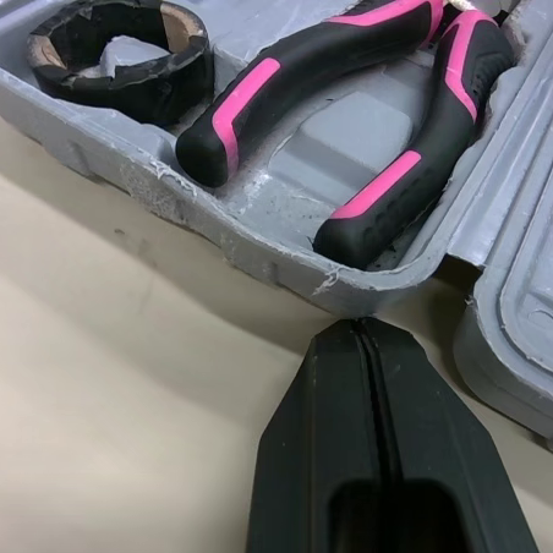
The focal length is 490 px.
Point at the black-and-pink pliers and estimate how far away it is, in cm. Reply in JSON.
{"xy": [378, 31], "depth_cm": 12.6}
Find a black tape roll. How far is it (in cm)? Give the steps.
Location: (155, 91)
Opposite edges: (29, 63), (212, 63)
Size in pixels = 212 - 29 = 183 px
Real size: about 4.0 cm
Distance from the camera = focal length * real size / size in pixels = 490 * 4.0 / 183 = 10.7 cm
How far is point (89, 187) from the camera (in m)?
0.111
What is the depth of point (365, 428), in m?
0.062
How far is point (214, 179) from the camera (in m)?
0.099
